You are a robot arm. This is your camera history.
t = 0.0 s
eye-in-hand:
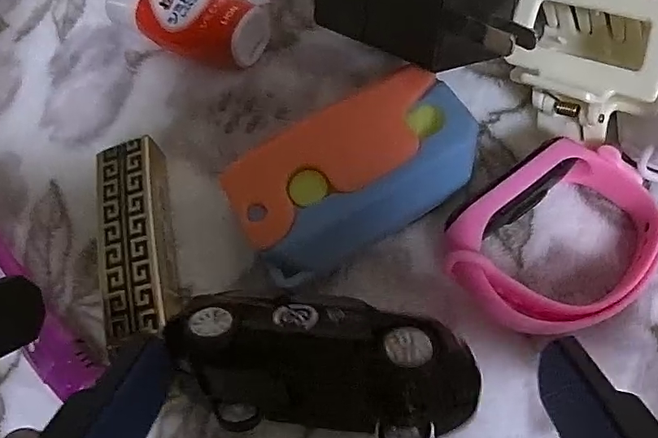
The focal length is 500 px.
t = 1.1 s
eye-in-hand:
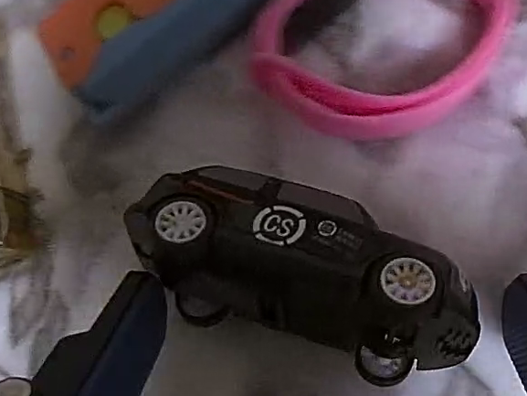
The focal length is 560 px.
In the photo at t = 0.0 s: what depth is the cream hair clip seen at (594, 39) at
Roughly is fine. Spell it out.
thirteen centimetres
